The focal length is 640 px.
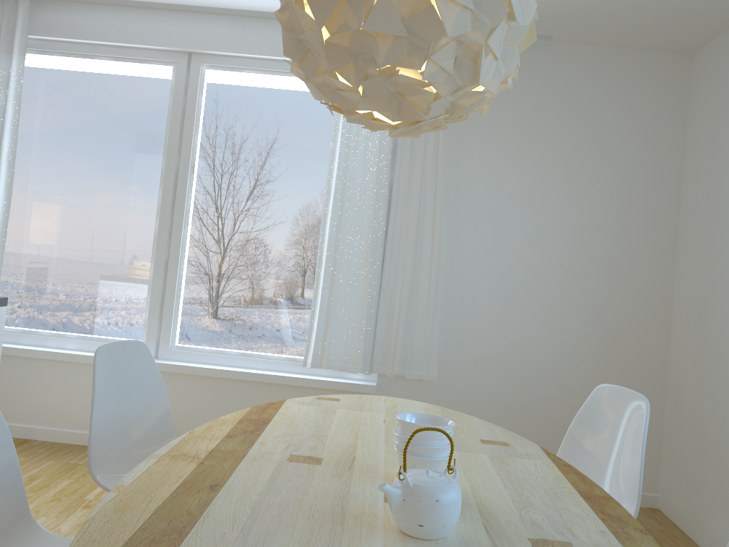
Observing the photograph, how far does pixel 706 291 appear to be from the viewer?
3413mm

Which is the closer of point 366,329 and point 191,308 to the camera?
point 366,329

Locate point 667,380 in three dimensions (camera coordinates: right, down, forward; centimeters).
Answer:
(178, 63, 381)

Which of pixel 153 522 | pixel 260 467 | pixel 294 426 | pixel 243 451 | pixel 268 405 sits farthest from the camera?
pixel 268 405

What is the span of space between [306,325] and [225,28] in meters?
1.90

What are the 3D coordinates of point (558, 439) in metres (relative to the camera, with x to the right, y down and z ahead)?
(1.15, 0.98, 3.84)

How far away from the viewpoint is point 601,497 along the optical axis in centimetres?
167

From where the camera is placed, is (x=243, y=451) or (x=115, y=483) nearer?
(x=243, y=451)

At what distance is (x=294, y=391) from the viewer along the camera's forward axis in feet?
12.8

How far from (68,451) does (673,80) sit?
419cm

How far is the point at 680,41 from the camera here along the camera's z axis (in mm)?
3600

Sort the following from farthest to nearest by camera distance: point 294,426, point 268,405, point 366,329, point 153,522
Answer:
point 366,329 → point 268,405 → point 294,426 → point 153,522

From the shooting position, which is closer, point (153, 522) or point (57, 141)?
point (153, 522)

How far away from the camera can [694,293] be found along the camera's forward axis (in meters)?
3.55

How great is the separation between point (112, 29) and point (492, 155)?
2475 millimetres

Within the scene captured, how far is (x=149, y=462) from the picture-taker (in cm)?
160

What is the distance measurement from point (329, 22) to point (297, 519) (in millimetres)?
1049

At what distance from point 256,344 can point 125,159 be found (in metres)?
1.43

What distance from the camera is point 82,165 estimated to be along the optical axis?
4006 mm

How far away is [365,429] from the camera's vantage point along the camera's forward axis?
6.90 feet

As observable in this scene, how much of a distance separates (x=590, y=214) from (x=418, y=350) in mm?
1308

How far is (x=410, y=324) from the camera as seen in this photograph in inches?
149

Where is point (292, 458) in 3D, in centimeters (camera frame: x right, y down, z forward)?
(-19, 49, 174)
